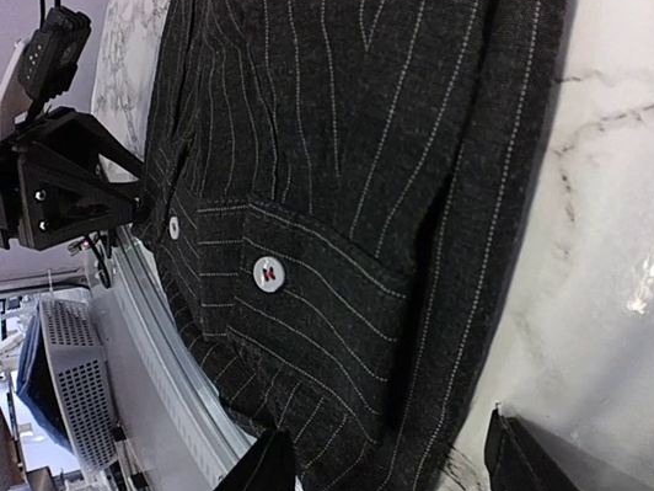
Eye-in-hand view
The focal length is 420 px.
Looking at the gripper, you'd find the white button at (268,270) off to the left in this shot.
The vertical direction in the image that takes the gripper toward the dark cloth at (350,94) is up.
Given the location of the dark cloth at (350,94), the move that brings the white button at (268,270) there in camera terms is 3 cm to the right, 5 cm up and 3 cm back.
